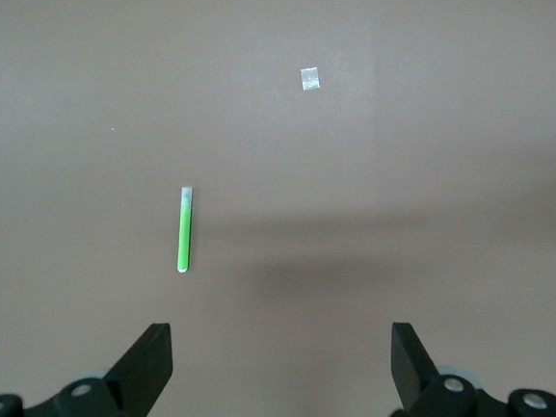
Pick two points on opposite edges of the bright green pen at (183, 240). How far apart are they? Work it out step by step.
Actual span ≈ 13.3 cm
Edges: (182, 272), (187, 187)
Apparent span = √((187 − 182)² + (272 − 187)²) = 85 px
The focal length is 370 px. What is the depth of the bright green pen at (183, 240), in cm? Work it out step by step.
Distance = focal length × actual span ÷ apparent span = 370 × 13.3 ÷ 85 = 57.9 cm
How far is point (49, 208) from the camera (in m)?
0.58
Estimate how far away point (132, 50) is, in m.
0.54
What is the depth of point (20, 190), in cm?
57.6
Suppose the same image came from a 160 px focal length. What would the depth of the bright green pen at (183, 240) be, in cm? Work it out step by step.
Distance = focal length × actual span ÷ apparent span = 160 × 13.3 ÷ 85 = 25.0 cm
